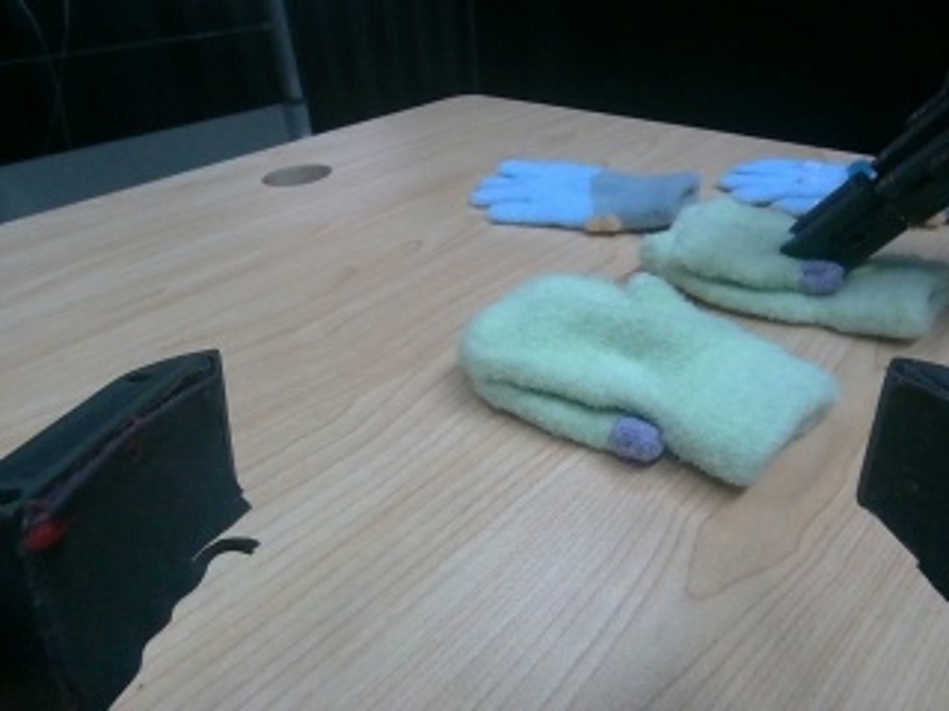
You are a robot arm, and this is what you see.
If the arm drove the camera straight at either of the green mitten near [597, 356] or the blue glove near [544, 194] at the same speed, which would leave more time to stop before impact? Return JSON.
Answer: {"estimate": "the blue glove"}
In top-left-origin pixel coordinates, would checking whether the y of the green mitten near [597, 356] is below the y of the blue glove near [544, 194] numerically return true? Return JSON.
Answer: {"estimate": "no"}
